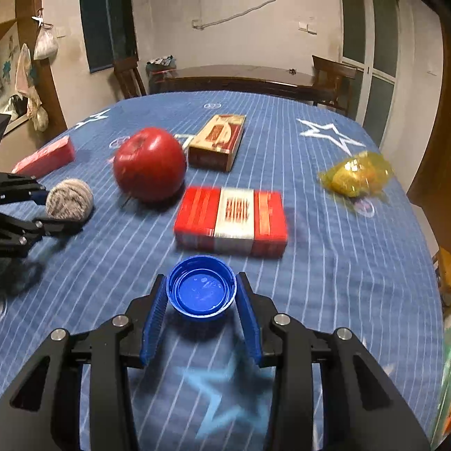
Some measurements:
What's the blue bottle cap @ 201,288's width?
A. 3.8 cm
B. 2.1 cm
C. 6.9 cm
A. 3.8 cm
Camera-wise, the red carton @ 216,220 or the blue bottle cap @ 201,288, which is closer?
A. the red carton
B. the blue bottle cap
B. the blue bottle cap
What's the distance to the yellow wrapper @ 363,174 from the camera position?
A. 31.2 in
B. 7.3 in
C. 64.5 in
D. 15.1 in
B. 7.3 in
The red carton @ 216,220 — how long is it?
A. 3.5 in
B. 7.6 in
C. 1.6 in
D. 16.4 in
A. 3.5 in
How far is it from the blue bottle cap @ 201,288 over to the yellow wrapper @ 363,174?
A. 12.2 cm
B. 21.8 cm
B. 21.8 cm
